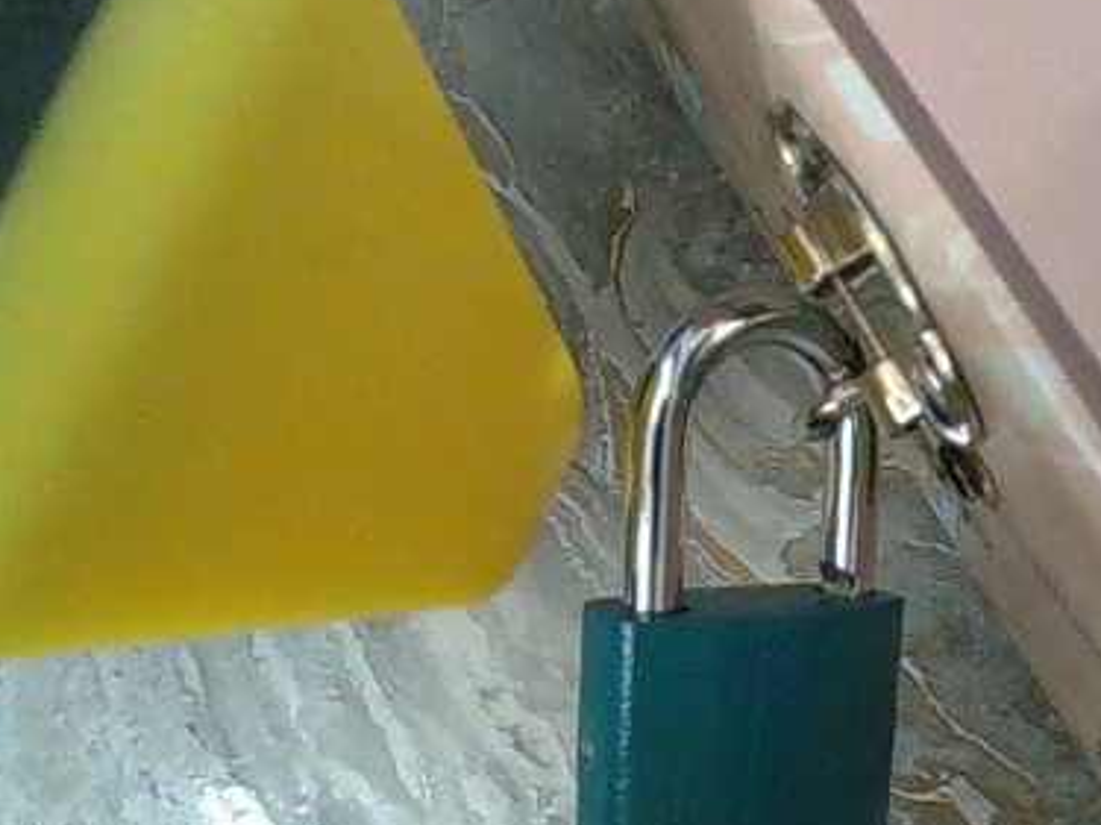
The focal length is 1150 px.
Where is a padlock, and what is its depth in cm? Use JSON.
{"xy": [738, 709], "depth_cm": 7.9}
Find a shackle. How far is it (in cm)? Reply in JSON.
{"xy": [744, 321], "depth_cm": 8.1}
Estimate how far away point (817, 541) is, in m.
0.14
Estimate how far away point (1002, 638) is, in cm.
13.3
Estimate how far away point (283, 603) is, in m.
0.05
